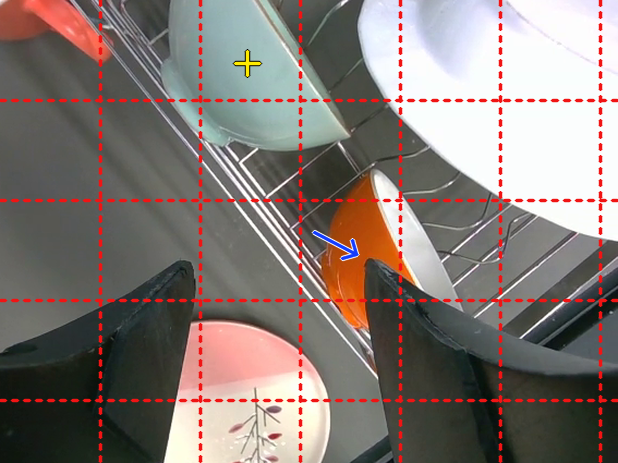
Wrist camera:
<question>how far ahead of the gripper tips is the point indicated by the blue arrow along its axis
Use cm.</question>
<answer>4.6 cm</answer>
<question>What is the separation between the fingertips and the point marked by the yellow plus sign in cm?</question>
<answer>8.1 cm</answer>
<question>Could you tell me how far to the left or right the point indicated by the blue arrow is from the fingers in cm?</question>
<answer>Right: 4.1 cm</answer>
